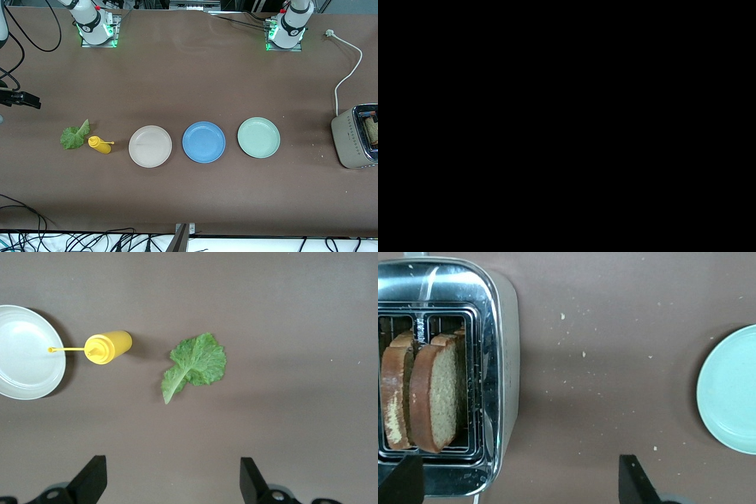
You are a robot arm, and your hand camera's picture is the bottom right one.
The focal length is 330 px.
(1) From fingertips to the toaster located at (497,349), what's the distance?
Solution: 6.8 in.
